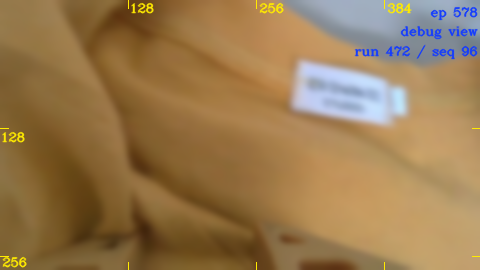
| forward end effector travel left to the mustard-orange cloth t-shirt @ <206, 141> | 2.1 cm |
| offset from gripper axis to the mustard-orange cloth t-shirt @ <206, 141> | right by 0.3 cm, up by 1.8 cm |
